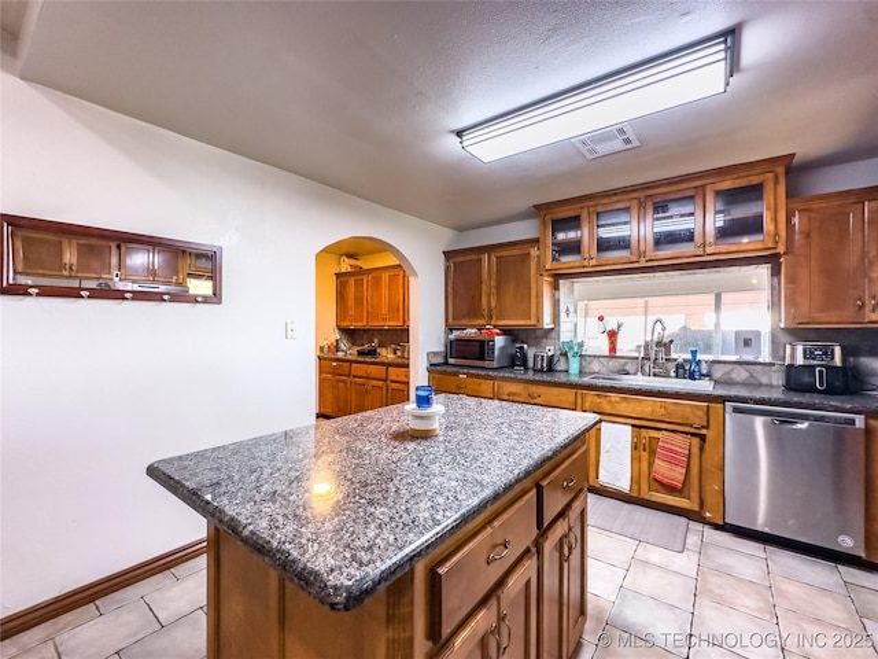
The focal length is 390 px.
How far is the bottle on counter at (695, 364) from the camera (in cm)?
291.0
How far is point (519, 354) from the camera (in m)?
3.74
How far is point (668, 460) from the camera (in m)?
2.56
